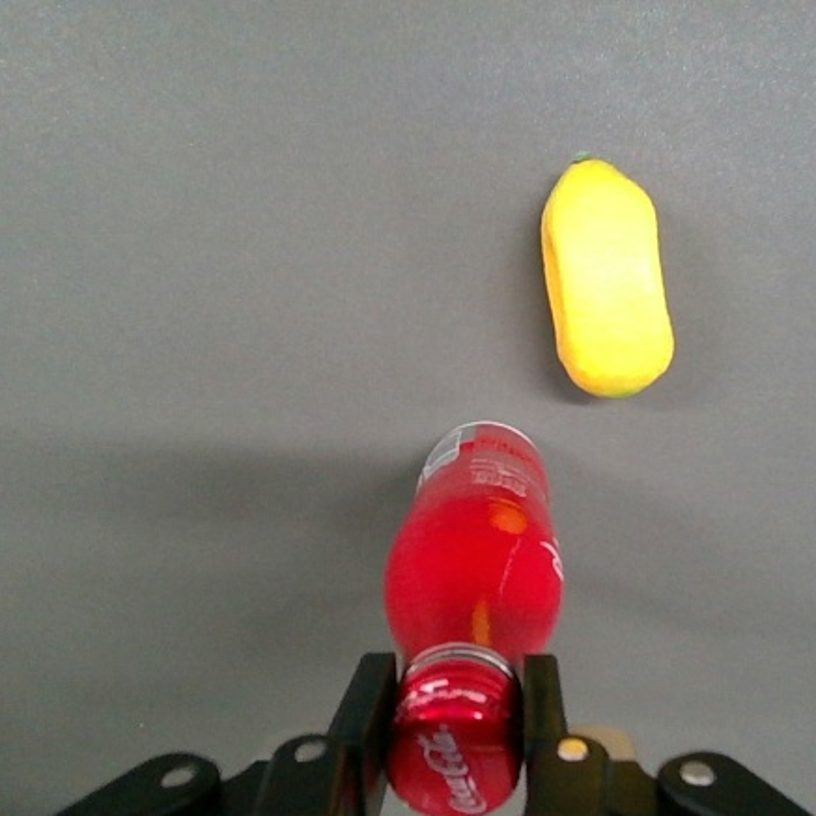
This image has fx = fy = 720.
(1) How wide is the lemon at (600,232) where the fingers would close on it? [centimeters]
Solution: 3.9 centimeters
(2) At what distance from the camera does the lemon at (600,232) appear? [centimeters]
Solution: 24.3 centimeters
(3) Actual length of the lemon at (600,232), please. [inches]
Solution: 3.4 inches
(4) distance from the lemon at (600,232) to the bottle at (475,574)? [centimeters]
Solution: 13.1 centimeters
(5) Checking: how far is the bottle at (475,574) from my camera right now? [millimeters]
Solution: 174 millimeters
